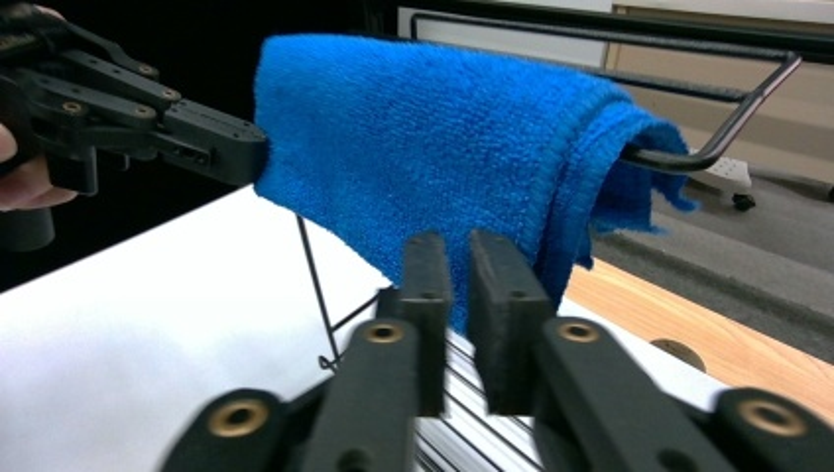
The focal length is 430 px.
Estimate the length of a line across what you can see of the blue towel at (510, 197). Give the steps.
Real size ≈ 15.4 cm
Edge pixels: (270, 159), (649, 220)
Size in pixels = √((649 - 270)² + (220 - 159)²) = 384 px
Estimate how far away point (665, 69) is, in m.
1.19
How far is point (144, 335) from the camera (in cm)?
40.9
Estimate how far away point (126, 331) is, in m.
0.41
